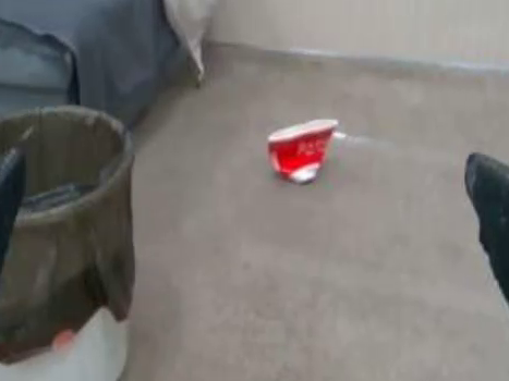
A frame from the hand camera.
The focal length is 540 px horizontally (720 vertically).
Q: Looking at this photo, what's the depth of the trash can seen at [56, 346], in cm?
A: 61.5
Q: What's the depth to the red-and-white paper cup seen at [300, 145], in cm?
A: 108.2
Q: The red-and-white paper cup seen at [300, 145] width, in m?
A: 0.121
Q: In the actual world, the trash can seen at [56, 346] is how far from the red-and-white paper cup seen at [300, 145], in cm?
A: 63.0
